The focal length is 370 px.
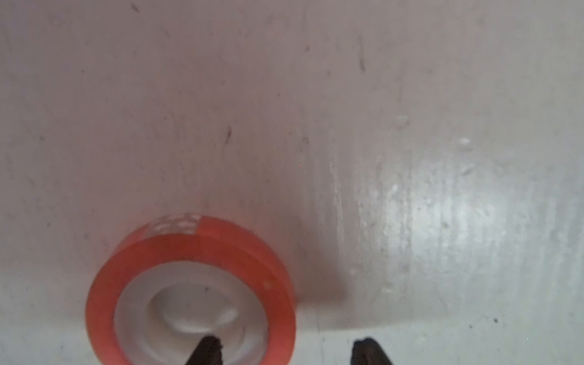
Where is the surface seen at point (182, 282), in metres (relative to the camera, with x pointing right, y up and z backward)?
(-0.029, -0.024, -0.099)

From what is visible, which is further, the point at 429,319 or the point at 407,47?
the point at 429,319

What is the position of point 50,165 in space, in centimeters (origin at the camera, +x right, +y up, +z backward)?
(-5.8, 0.4, -8.7)

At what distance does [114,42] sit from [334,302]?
0.08 m

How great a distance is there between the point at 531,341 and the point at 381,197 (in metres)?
0.06

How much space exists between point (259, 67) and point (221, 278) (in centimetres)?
5.1

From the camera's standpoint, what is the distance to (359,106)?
8.3 centimetres

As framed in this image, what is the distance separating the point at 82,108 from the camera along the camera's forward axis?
0.269 feet

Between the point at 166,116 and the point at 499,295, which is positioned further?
the point at 499,295

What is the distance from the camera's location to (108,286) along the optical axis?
0.316ft

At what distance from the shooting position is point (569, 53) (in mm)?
79

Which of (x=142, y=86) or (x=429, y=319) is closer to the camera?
(x=142, y=86)

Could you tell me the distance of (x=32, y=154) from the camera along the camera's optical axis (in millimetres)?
86

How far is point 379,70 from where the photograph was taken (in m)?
0.08

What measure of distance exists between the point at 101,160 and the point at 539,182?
106mm

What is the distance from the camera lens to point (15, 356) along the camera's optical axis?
111 millimetres

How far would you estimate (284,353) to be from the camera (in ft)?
0.35

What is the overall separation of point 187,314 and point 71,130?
0.06 metres

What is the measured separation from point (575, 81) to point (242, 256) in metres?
0.09

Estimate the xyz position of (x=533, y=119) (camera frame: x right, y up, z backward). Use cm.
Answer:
(5.5, 1.4, -8.5)

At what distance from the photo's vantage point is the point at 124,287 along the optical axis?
96 millimetres
